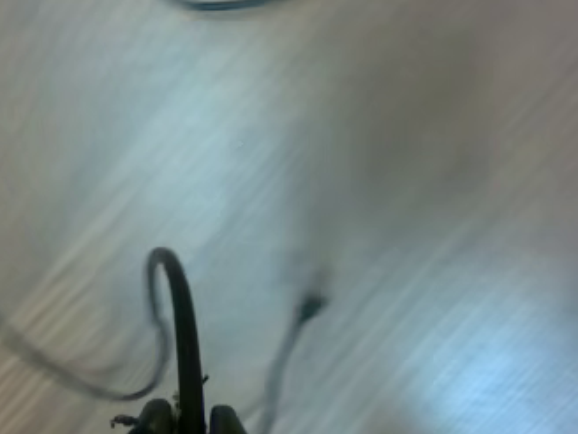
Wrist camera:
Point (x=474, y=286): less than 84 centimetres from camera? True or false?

True.

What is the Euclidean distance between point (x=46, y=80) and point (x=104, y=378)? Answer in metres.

~0.202 metres

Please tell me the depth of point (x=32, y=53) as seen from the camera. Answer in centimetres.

About 34.2 centimetres.

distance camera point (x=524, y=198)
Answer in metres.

Maybe 0.366 metres.

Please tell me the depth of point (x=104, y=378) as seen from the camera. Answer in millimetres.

It's about 377 millimetres away.

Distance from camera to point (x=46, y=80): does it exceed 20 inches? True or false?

False.

